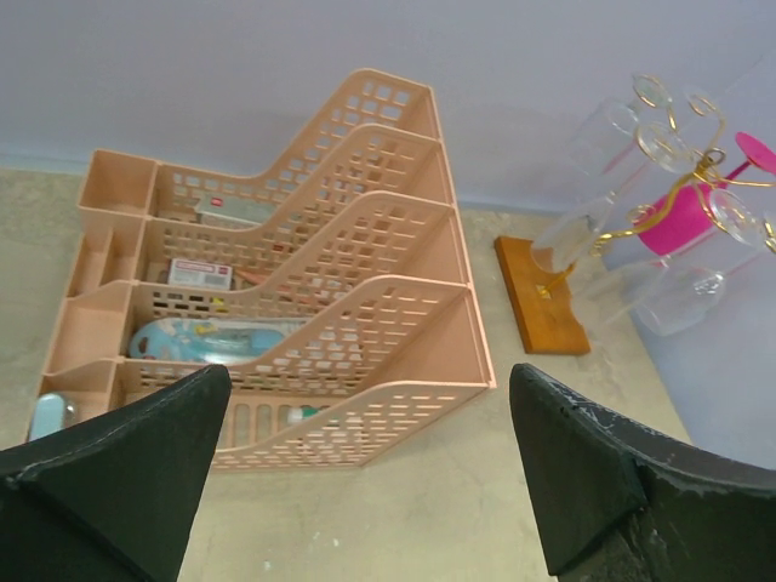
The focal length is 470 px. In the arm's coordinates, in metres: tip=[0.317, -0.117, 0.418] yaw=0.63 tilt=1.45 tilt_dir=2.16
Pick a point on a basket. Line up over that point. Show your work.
Basket: at (367, 261)
Going straight down, the gripper lands at: (226, 540)
Offset right in the picture ~ 0.071 m
Offset up in the picture ~ 0.229 m
Picture right, in the arm's axes = (cos(yaw), sin(yaw)) = (cos(0.63), sin(0.63)) = (0.808, 0.589)
Picture up, in the arm's axes = (-sin(yaw), cos(yaw)) = (-0.589, 0.808)
Move = offset right * picture right + offset up * picture up = 0.071 * (0.808, 0.589) + 0.229 * (-0.589, 0.808) = (-0.078, 0.227) m
New position = tip + move = (0.317, -0.117) + (-0.078, 0.227) = (0.239, 0.110) m
Length of the move = sqrt((-0.078)**2 + 0.227**2) = 0.240 m
Already lined up (within 0.02 m)? 0.240 >= 0.02, so no
